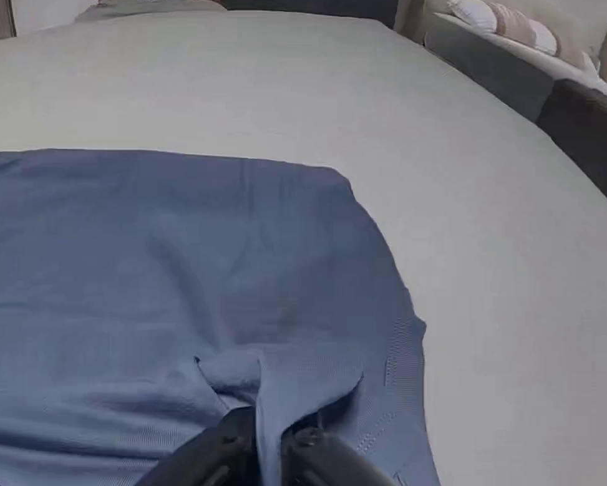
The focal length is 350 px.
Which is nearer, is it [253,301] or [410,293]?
[253,301]

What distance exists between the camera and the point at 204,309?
0.484 ft

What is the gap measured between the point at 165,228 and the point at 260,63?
363 mm

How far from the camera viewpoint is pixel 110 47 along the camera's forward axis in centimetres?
50.5

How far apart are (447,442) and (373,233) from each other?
120 mm

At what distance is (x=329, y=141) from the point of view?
0.297 meters

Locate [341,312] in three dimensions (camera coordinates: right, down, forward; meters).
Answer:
(0.017, 0.031, 0.156)

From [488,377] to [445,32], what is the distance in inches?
95.75

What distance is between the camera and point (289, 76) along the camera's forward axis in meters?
0.417

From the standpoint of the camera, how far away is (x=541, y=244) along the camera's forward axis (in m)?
0.242

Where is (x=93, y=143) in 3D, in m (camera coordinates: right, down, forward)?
(-0.175, -0.086, 0.258)

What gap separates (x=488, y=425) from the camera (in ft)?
0.448

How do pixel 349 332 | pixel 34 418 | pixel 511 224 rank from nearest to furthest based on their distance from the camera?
pixel 34 418 → pixel 349 332 → pixel 511 224

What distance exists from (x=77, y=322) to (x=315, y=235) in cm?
12.4

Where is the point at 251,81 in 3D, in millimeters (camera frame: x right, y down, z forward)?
(-59, -192, 390)

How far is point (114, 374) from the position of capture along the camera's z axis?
119mm

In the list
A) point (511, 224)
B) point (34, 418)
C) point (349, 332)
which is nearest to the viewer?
point (34, 418)

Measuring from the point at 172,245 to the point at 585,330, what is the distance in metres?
0.260

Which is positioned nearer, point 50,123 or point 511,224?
point 511,224

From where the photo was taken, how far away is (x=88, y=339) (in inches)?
5.03

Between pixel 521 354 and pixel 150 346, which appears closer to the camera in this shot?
pixel 150 346

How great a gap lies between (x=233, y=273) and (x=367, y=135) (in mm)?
214

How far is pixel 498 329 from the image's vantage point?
17.7 centimetres
